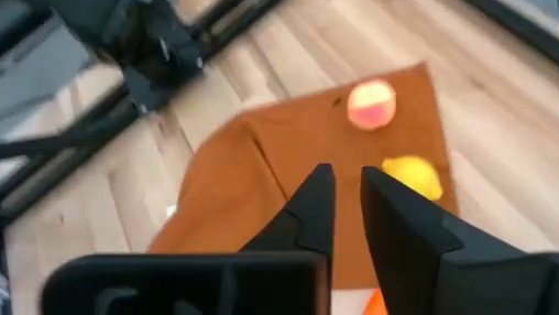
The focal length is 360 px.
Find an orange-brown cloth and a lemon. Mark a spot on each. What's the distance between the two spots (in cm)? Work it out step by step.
Orange-brown cloth: at (258, 156), depth ≈ 42.8 cm
Lemon: at (409, 167), depth ≈ 34.2 cm
Gap across the image ≈ 15.6 cm
Depth gap = 42.8 - 34.2 = 8.6 cm
Total distance = √(gap across the image² + depth gap²) = √(15.6² + 8.6²) = 17.8 cm
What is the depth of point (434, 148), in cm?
37.6
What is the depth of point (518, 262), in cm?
4.1
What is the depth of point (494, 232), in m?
0.331
